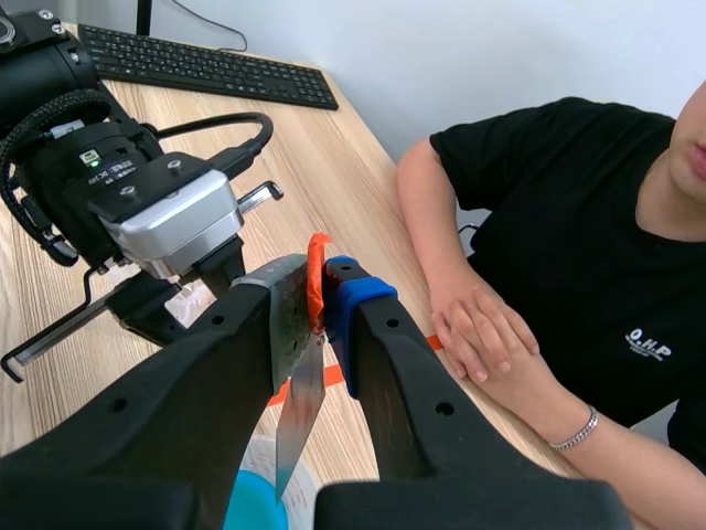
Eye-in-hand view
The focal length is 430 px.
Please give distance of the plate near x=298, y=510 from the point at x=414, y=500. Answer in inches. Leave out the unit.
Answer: 13.9
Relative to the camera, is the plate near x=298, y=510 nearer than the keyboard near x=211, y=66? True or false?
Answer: true
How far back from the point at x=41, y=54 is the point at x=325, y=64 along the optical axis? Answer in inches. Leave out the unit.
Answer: 27.1
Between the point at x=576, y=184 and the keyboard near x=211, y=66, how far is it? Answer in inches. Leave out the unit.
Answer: 23.6
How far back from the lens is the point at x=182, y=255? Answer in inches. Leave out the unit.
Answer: 6.3
